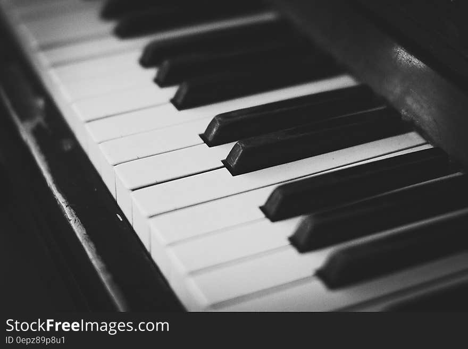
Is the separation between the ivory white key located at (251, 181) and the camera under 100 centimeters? yes
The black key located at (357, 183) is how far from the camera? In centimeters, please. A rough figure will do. 42 centimeters
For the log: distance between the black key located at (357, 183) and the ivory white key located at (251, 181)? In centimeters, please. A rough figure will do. 5 centimeters
